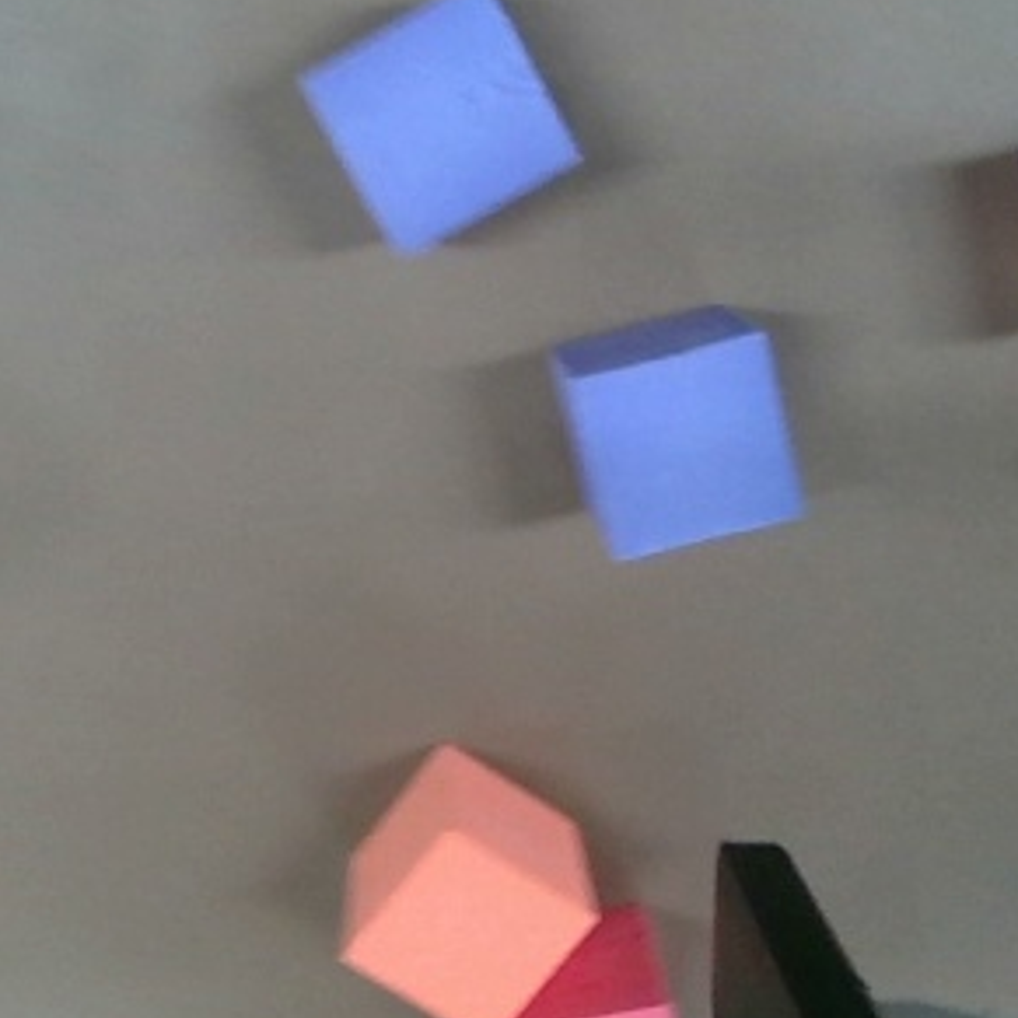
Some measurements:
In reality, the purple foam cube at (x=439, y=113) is 61 millimeters wide.
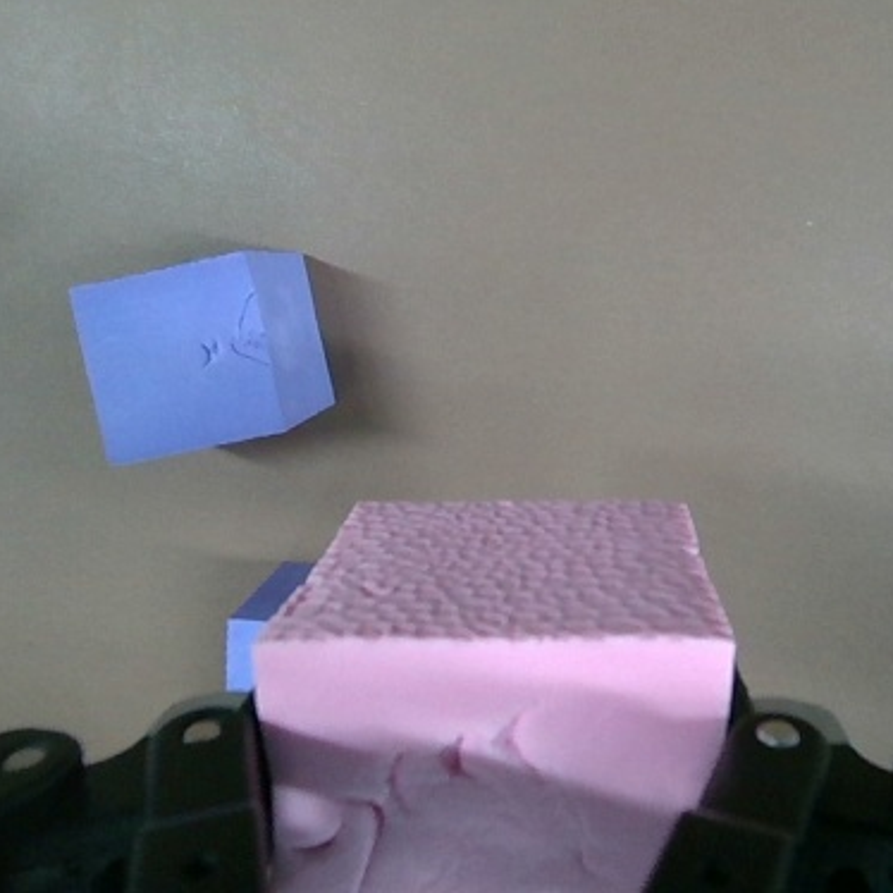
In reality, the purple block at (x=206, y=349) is 78 millimeters wide.
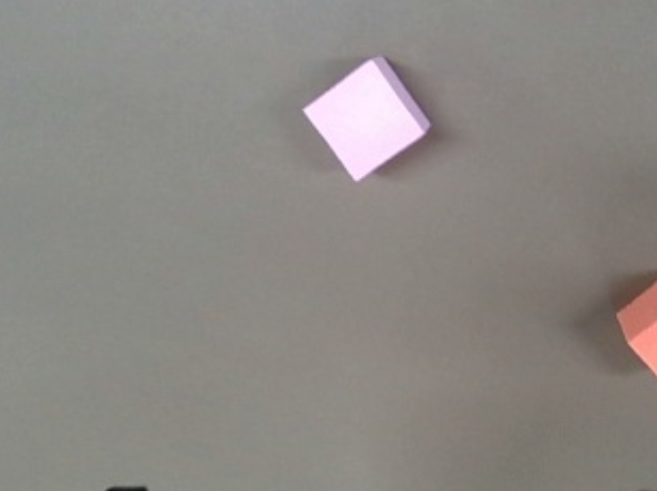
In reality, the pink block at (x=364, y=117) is 64 millimeters wide.
